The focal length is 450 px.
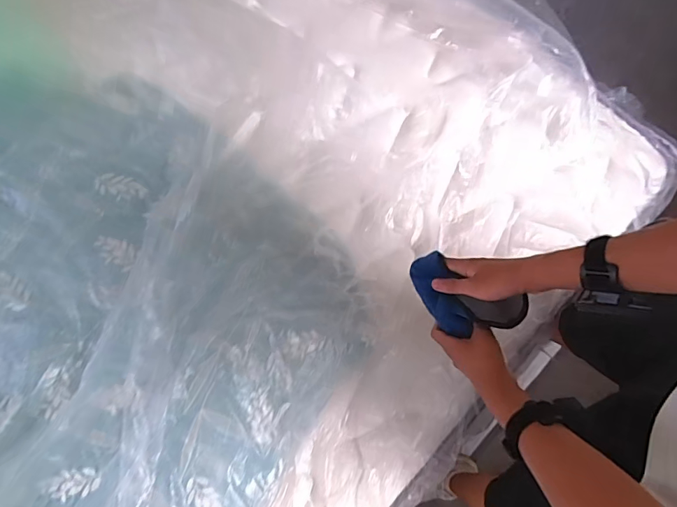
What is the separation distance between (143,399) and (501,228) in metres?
0.699

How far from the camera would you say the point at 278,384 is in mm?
683

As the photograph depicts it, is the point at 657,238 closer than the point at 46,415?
Yes

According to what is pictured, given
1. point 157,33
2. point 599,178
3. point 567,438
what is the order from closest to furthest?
point 567,438, point 157,33, point 599,178

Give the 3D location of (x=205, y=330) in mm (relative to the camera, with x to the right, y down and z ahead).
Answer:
(-188, 109, 640)

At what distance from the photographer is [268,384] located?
67.6 cm

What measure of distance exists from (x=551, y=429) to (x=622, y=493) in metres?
0.086

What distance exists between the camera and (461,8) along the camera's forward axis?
0.913 metres

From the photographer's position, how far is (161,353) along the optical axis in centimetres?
62.4

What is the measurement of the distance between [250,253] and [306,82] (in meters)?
0.296

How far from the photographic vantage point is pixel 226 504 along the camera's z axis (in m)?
0.634

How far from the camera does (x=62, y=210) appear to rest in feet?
2.236

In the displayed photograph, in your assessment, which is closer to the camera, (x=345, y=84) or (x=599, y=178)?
(x=345, y=84)

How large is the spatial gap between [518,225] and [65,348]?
0.813m

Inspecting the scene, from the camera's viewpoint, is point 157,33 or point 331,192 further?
point 331,192

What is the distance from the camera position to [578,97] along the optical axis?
0.891 meters

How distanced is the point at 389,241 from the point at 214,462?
48.8 centimetres

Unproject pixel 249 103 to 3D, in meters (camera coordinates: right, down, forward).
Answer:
(-0.125, -0.210, 0.633)

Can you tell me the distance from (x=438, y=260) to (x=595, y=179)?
1.588ft

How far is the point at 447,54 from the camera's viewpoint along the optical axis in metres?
0.968

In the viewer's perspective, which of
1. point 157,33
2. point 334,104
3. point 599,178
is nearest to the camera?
point 157,33

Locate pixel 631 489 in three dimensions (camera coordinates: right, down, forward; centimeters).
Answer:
(25.1, 20.2, 38.8)

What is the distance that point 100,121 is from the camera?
70.8 centimetres
